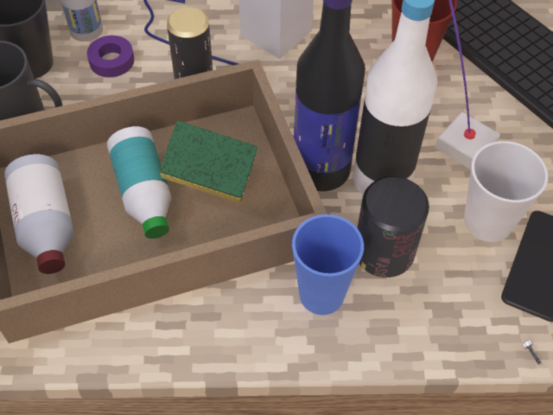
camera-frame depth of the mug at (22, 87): 99 centimetres.
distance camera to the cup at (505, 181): 98 centimetres.
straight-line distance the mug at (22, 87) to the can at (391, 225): 48 centimetres.
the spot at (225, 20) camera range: 119 centimetres.
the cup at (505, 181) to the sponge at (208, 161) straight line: 36 centimetres.
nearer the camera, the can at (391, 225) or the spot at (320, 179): The can at (391, 225).
